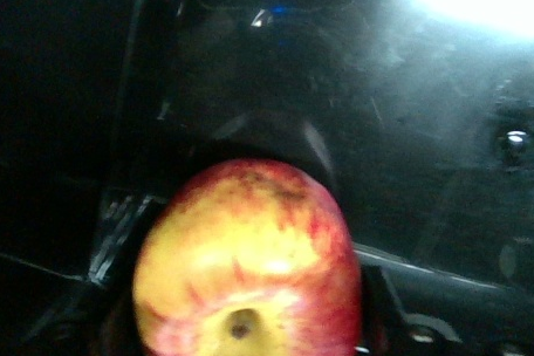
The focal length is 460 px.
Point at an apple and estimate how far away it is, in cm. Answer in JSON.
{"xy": [246, 281], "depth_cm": 11.7}
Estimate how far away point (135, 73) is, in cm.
16.6
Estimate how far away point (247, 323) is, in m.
0.128
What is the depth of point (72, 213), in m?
0.182
